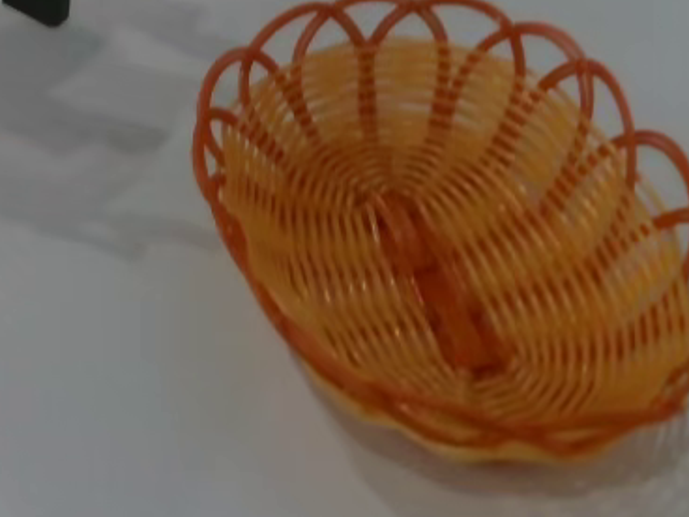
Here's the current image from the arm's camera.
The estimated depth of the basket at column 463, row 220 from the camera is 35 cm.
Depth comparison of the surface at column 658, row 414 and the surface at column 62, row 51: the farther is the surface at column 62, row 51.
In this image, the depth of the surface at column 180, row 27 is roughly 44 cm.
